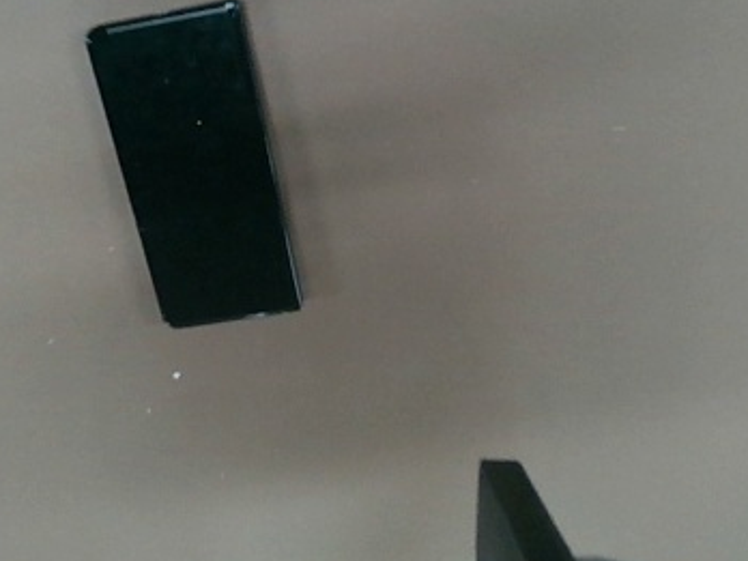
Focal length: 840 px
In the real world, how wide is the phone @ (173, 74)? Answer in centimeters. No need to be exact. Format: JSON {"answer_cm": 7}
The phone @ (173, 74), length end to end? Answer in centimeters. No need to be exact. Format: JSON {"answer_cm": 16}
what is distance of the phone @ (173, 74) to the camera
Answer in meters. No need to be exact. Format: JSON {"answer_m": 0.38}
